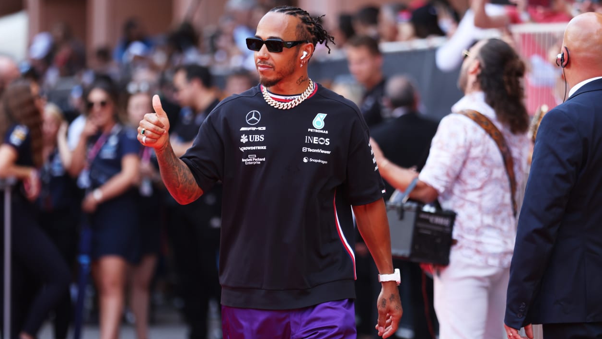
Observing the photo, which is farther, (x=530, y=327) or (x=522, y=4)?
(x=522, y=4)

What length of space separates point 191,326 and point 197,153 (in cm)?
846

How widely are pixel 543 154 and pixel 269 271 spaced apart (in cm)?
124

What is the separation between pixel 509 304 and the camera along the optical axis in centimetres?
743

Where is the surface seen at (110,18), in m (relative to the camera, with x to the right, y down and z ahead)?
(-4.72, -3.75, 44.81)

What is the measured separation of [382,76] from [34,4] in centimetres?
3887

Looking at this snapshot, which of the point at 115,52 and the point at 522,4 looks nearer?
the point at 522,4

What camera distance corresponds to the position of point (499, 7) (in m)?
14.3

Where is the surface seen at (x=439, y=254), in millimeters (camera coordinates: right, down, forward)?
(733, 448, 9537)

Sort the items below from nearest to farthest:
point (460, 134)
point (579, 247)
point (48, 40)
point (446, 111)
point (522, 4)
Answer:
point (579, 247) < point (460, 134) < point (522, 4) < point (446, 111) < point (48, 40)

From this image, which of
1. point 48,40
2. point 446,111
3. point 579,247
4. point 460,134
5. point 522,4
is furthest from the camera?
point 48,40

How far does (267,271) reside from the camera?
756 centimetres

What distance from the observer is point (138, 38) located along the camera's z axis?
106 ft

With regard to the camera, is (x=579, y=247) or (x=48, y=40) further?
(x=48, y=40)

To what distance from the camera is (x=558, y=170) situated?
23.7 feet

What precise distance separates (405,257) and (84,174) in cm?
694

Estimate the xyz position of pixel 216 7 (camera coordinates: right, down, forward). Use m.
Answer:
(-1.70, -3.28, 36.55)

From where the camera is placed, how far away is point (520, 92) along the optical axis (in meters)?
9.91

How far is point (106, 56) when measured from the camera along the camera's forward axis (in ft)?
107

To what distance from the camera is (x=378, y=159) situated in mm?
9910

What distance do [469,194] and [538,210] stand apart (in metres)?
2.38

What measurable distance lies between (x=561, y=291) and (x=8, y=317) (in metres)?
8.40

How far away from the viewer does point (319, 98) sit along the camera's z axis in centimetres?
783
